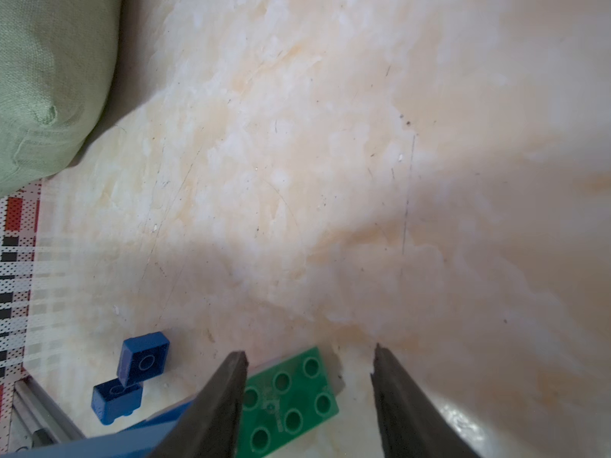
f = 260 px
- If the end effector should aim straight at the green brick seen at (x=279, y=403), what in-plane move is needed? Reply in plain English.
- Slide 1.4 centimetres to the left and 4.3 centimetres down.
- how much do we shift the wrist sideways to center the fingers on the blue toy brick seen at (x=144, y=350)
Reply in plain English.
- About 14.3 centimetres to the left, I think.
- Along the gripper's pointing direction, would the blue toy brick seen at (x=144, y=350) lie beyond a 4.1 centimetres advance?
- Yes.
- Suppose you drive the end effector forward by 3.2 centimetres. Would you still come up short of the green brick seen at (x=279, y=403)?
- No.
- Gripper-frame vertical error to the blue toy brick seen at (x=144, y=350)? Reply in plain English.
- The up/down offset of the blue toy brick seen at (x=144, y=350) from the tool axis, in the tool frame, is 10.4 centimetres down.
